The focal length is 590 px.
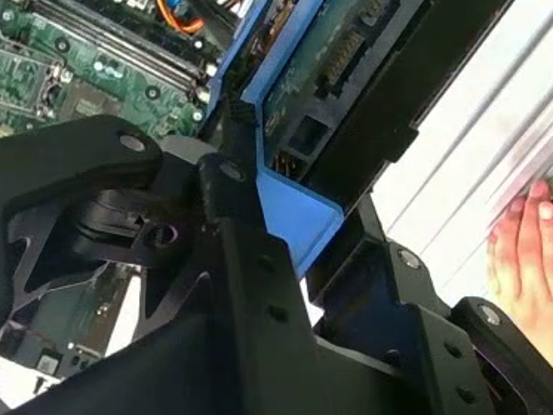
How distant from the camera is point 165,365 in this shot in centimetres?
7.4

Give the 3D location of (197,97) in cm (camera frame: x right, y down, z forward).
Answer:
(-5.8, -8.2, 43.3)

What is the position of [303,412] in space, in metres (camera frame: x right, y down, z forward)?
(0.003, 0.023, 0.067)

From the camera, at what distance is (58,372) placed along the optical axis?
394 millimetres

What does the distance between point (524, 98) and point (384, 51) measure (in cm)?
39.6

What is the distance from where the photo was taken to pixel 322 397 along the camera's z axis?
0.232ft

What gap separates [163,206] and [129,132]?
0.016 metres

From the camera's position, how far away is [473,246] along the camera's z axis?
542mm

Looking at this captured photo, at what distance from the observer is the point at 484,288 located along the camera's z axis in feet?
1.849

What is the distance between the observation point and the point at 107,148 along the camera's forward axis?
10.2cm

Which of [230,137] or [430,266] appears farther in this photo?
[430,266]

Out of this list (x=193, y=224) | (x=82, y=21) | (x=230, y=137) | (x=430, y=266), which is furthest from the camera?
(x=430, y=266)

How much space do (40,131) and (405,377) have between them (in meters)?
0.071

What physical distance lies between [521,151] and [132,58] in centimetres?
32.2

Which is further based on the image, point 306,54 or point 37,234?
point 306,54

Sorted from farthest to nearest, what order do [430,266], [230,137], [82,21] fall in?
[430,266] → [82,21] → [230,137]

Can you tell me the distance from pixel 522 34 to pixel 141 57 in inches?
11.23

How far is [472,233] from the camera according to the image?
1.755 feet

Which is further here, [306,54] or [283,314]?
[306,54]

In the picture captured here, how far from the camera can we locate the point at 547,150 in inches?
19.43

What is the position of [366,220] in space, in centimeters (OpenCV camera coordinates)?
(2.0, 0.3, 13.5)

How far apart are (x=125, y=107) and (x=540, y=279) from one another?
0.368 m

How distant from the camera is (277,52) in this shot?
14.9 centimetres
